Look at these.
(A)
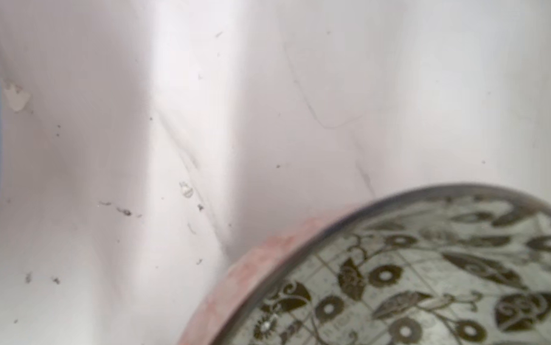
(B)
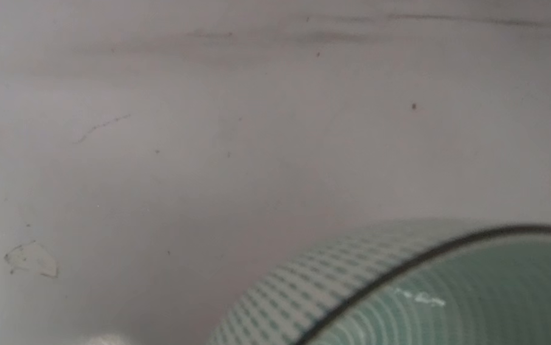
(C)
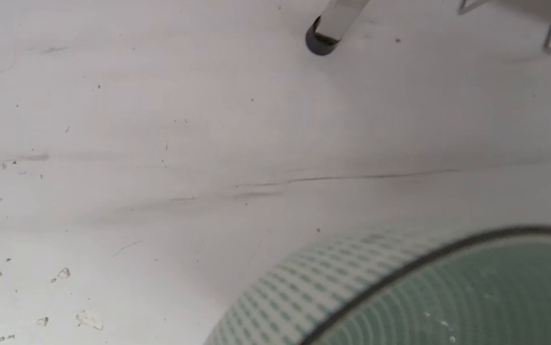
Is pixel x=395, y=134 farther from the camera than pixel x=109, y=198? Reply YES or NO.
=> YES.
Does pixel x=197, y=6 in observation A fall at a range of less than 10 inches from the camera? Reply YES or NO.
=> YES.
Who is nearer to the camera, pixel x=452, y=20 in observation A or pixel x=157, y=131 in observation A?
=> pixel x=157, y=131 in observation A
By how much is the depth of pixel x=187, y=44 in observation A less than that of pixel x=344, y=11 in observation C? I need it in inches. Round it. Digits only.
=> 3
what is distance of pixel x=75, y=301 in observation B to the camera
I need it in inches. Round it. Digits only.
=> 4
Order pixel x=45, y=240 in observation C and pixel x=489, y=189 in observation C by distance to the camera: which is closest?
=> pixel x=45, y=240 in observation C
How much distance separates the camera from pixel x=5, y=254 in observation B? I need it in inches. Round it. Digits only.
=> 4
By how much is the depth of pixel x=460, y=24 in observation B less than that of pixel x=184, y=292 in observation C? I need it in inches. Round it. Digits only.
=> 2
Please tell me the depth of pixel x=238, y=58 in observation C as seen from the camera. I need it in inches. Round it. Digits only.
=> 8
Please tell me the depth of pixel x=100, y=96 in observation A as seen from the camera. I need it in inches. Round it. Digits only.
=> 4
